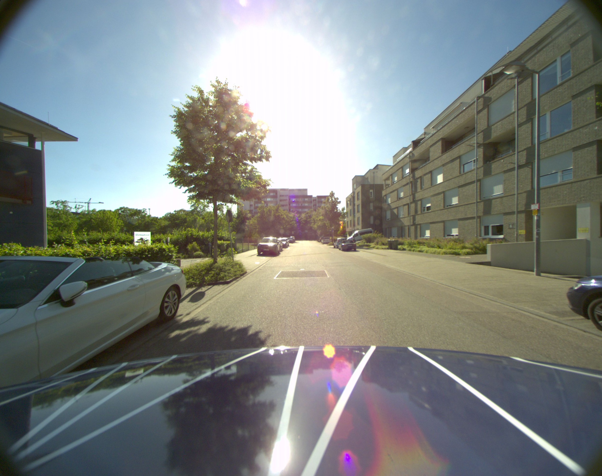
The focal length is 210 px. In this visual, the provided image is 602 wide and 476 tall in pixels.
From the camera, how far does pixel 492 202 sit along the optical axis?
54.1ft

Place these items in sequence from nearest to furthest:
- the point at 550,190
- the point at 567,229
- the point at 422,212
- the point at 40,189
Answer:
the point at 40,189, the point at 550,190, the point at 567,229, the point at 422,212

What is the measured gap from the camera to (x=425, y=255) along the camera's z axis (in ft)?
57.3

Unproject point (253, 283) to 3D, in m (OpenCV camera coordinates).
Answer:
(-1.84, 1.64, 8.05)

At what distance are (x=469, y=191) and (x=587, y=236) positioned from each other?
8759 millimetres

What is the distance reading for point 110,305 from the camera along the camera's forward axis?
2.76m

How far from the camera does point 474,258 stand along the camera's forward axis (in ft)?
46.2

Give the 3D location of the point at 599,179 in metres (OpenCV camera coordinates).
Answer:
(14.79, -3.04, 10.52)

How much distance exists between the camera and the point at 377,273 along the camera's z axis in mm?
9926

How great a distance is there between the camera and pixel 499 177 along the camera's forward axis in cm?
1609

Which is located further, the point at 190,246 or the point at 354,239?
the point at 354,239

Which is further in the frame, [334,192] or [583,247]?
[334,192]

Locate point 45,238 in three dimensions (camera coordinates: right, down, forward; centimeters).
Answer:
(-1272, -11, 1046)

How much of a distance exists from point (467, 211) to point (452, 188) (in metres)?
3.15

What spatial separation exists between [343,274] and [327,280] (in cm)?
175

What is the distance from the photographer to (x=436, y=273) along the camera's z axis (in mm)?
9593

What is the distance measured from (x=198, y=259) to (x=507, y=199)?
23301 millimetres

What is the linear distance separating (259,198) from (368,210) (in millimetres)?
41905

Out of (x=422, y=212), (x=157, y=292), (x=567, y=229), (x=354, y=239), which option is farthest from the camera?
(x=354, y=239)

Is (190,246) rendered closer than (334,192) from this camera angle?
Yes

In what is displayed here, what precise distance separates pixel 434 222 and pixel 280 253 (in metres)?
17.6

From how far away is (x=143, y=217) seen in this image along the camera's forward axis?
230 ft

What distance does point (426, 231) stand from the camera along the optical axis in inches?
1011
